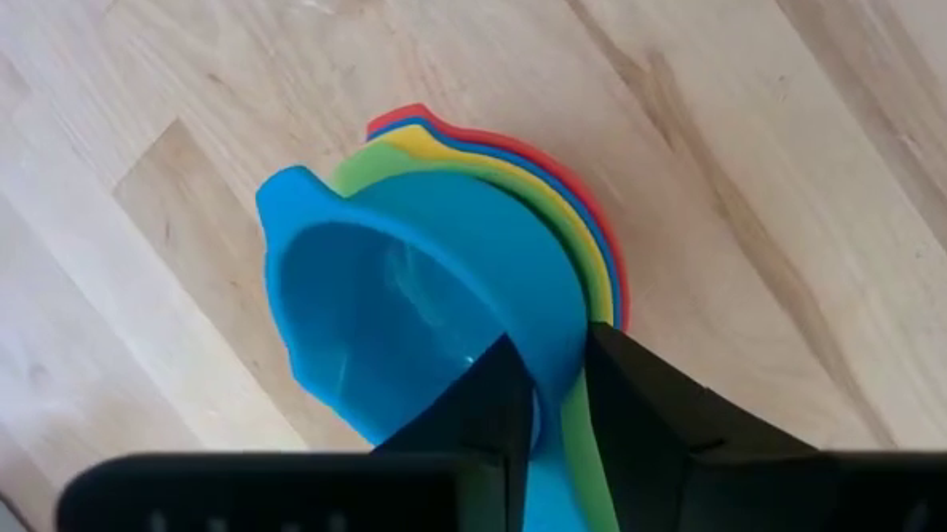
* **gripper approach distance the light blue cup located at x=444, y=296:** 2 cm
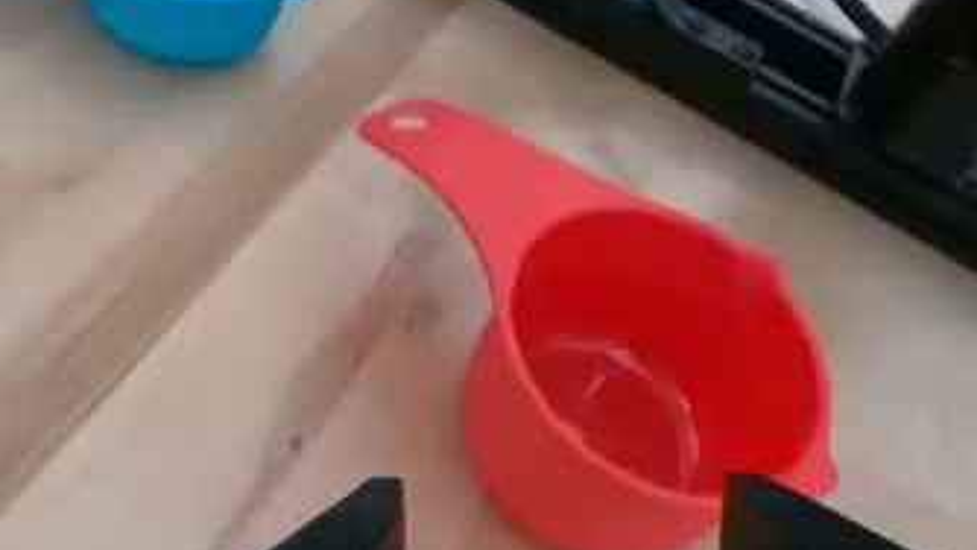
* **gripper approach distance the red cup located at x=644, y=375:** 16 cm
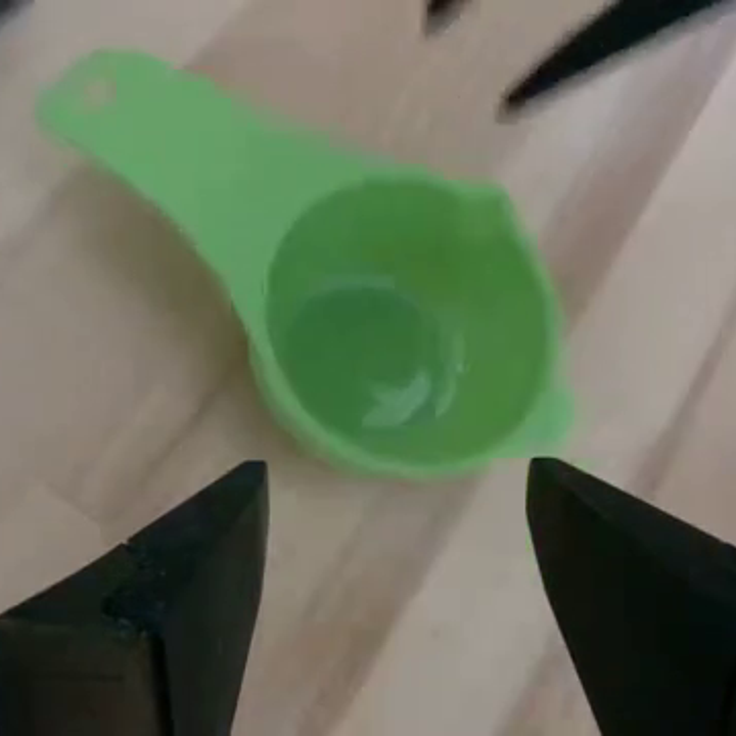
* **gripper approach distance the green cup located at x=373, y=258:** 8 cm
